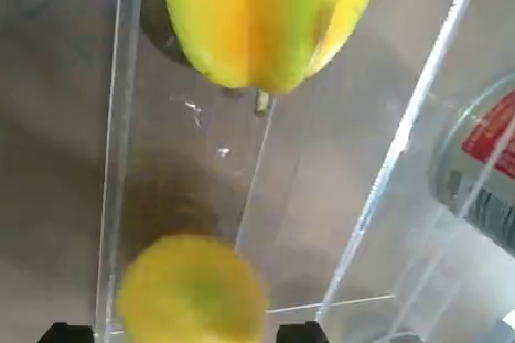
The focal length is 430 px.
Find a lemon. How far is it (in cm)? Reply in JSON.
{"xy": [193, 302], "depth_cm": 16.2}
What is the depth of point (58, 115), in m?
0.17
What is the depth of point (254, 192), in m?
0.22
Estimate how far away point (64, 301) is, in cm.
21.8
